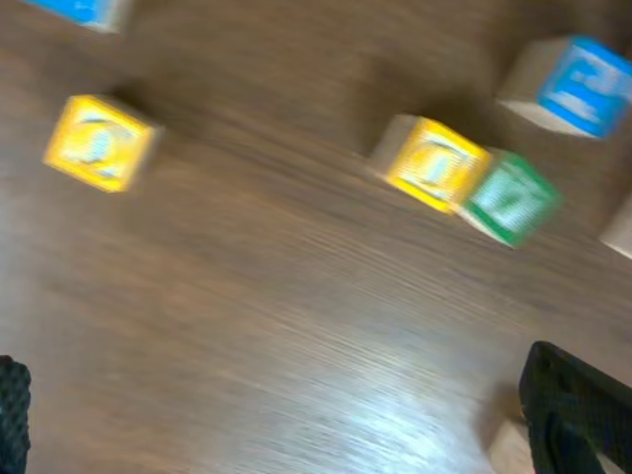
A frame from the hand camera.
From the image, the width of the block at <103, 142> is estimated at 4 centimetres.
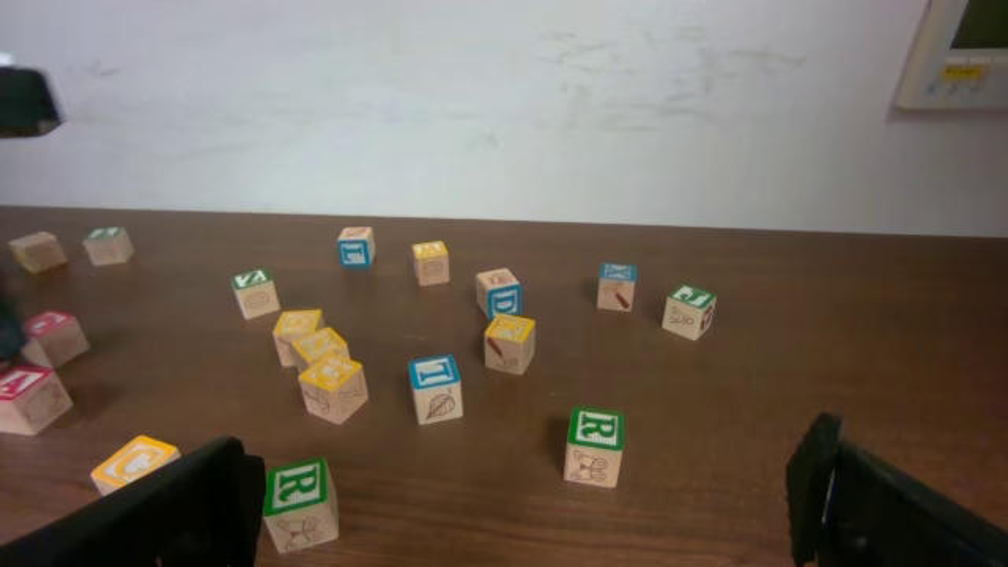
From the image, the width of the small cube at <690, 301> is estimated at 4 centimetres.
